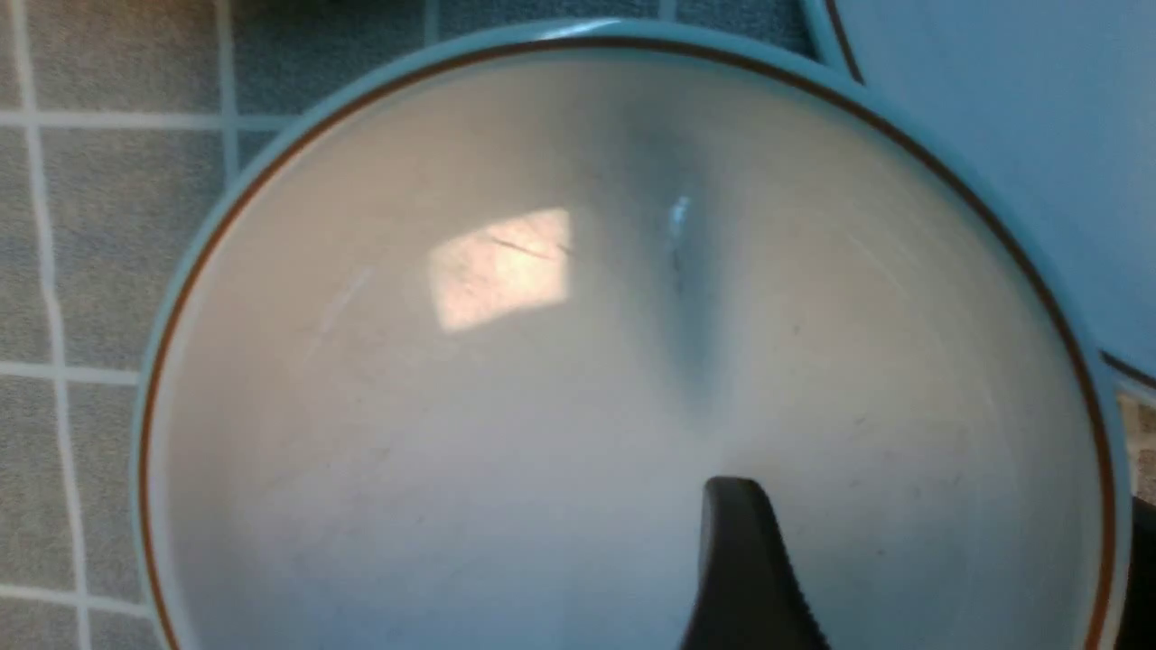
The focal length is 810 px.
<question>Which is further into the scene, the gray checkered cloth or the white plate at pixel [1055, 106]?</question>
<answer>the gray checkered cloth</answer>
